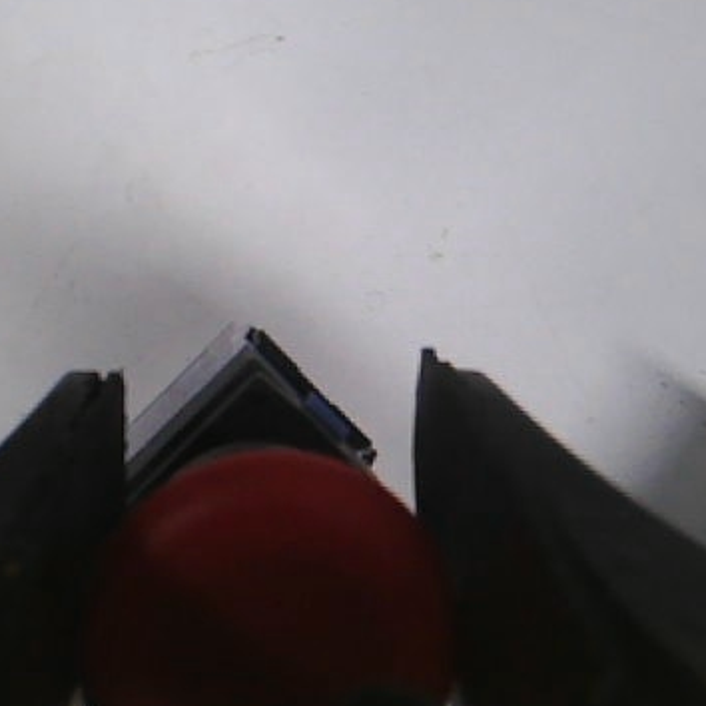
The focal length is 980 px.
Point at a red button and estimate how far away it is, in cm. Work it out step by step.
Position in the image: (270, 587)
Endpoints: (102, 591), (441, 591)
Apparent size = 441 - 102 = 339 px
Physical size ≈ 3.6 cm
Depth = focal length · physical size / apparent size = 980 · 3.6 / 339 = 10.4 cm
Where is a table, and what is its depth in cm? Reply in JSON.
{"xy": [423, 78], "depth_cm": 25.8}
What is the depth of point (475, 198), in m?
0.259
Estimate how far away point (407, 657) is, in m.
0.100
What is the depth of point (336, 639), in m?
0.098
